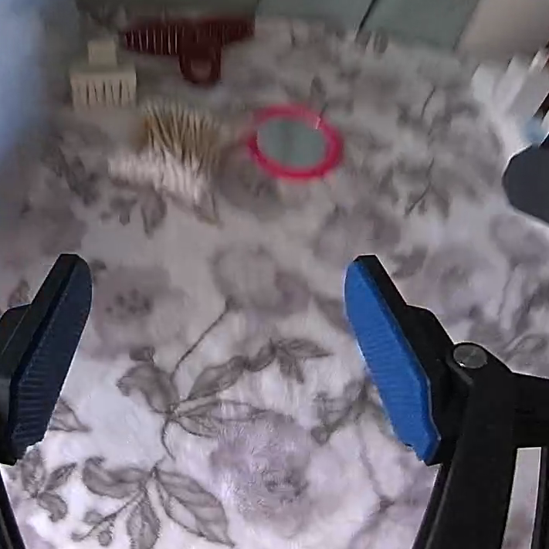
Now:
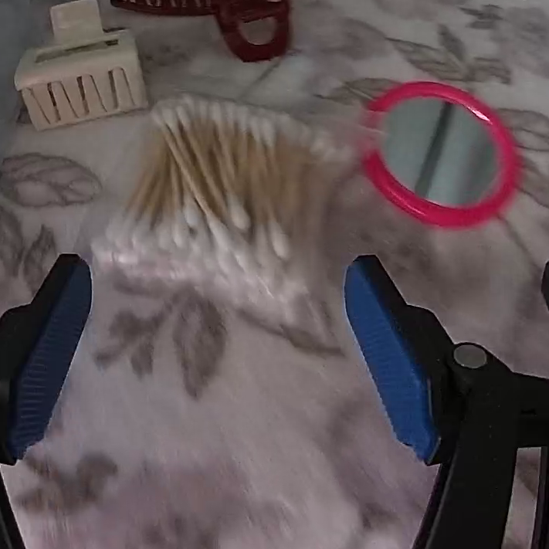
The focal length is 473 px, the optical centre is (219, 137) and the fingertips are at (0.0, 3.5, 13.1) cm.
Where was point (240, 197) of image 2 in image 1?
[180, 145]
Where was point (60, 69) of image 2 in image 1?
[94, 77]
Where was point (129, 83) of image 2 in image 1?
[129, 89]
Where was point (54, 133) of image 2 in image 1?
[84, 111]
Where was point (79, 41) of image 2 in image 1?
[102, 63]
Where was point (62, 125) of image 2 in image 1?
[89, 107]
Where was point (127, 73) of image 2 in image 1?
[129, 84]
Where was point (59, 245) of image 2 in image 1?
[85, 166]
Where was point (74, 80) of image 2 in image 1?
[100, 84]
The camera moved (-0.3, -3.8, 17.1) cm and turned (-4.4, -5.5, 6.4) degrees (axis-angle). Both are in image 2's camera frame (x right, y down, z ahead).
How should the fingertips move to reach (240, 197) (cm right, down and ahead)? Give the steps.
In image 1: (180, 145)
Lens distortion: small
With the camera's turn undone = (180, 145) rotated by (4.4, 5.5, -6.4) degrees = (225, 110)
Parallax in y = 110 − 197 = -87 px
Pixels from centre = 110 − 137 = -27 px
Depth = (focal length × move down − pixels from centre × move ahead) / parallax = (473 × (-3.8) − (-27) × 17.1) / (-87) = (-1797.4 − (-461.7)) / (-87) = -1335.7 / (-87) = 15.4 cm
Right of the camera = (x − centre x) × depth / focal length = (240 − 219) × 15.4 / 473 = 0.7 cm
Down from the camera = (y − centre y) × depth / focal length = (197 − 137) × 15.4 / 473 = 2.0 cm
From the fingertips = (right, down, depth) − fingertips = (0.7, 2.0, 15.4) − (0.0, 3.5, 13.1) = (0.7, -1.5, 2.3) cm
Between the fingers? no
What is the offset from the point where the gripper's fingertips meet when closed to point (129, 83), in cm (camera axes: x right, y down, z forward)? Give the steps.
In image 1: (129, 89)
Lens distortion: small
With the camera's turn undone = (129, 89) rotated by (4.4, 5.5, -6.4) degrees = (168, 61)
Parallax in x = 168 − 129 = 39 px
Pixels from centre = 168 − 219 = -51 px
Depth = (focal length × move right − pixels from centre × move ahead) / parallax = (473 × (-0.3) − (-51) × 17.1) / 39 = (-141.9 − (-872.1)) / 39 = 730.2 / 39 = 18.7 cm
Right of the camera = (x − centre x) × depth / focal length = (129 − 219) × 18.7 / 473 = -3.6 cm
Down from the camera = (y − centre y) × depth / focal length = (83 − 137) × 18.7 / 473 = -2.1 cm
From the fingertips = (right, down, depth) − fingertips = (-3.6, -2.1, 18.7) − (0.0, 3.5, 13.1) = (-3.6, -5.6, 5.6) cm
Between the fingers? no
